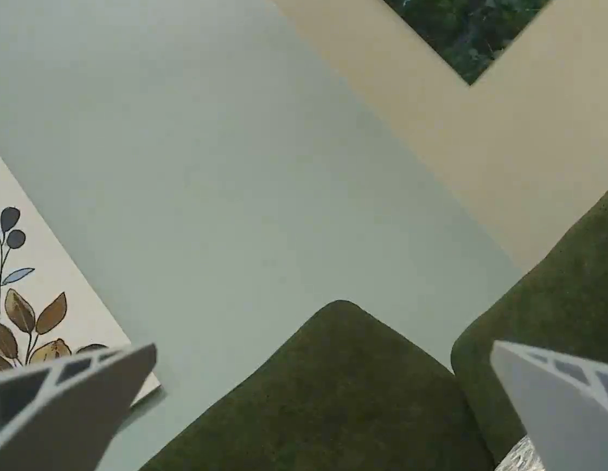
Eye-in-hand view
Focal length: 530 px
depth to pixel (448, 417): 80 cm
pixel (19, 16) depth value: 139 cm
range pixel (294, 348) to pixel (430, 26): 119 cm
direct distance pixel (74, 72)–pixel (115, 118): 18 cm
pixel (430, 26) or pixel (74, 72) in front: pixel (74, 72)
